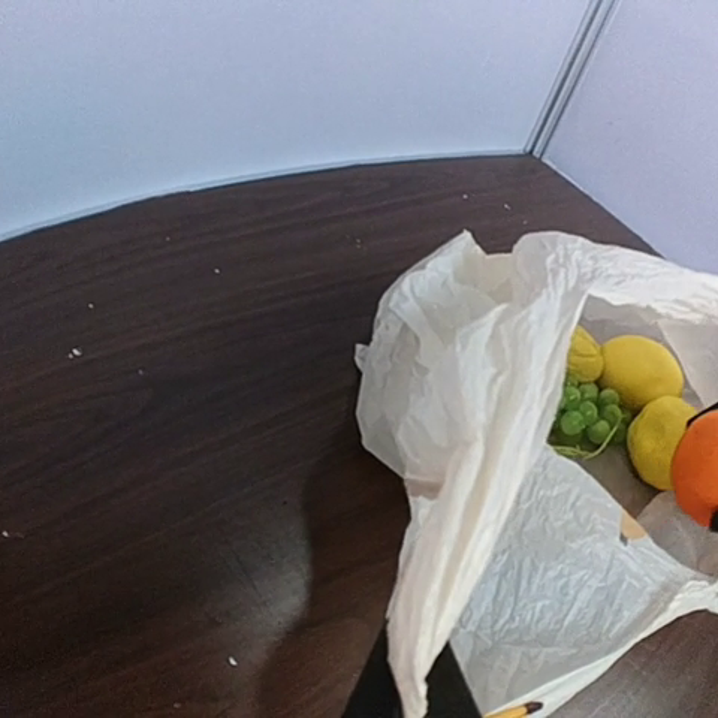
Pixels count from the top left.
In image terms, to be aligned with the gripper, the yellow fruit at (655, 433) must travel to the left.
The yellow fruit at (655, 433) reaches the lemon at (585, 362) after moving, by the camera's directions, 50 mm left, 55 mm up and 30 mm forward.
